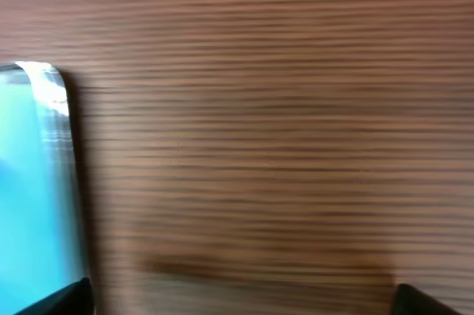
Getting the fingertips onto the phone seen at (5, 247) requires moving 79 mm to the left, 6 mm up and 17 mm forward.
